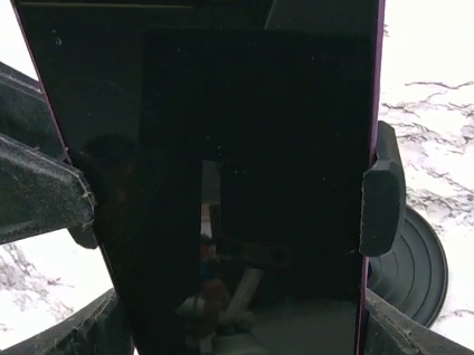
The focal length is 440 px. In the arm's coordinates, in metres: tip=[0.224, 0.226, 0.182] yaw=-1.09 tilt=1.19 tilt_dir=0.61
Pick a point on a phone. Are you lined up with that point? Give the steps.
Phone: at (211, 94)
Going straight down, the gripper lands at: (244, 300)
Error right in the image ≈ 0.020 m (measured in the arm's xy plane; from this camera angle, the point appears left of the landing spot)
Error up in the image ≈ 0.028 m
Image right, in the arm's axes = (cos(yaw), sin(yaw)) = (cos(-1.09), sin(-1.09)) = (0.462, -0.887)
Image up, in the arm's axes = (-sin(yaw), cos(yaw)) = (0.887, 0.462)
Move = error right · image right + error up · image up = 0.020 · (0.462, -0.887) + 0.028 · (0.887, 0.462) = (0.034, -0.005) m
New position = tip + move = (0.224, 0.226) + (0.034, -0.005) = (0.258, 0.221) m
Length of the move = √(0.034² + (-0.005)²) = 0.034 m
Lined up (within 0.02 m)? 0.034 ≥ 0.02, so no
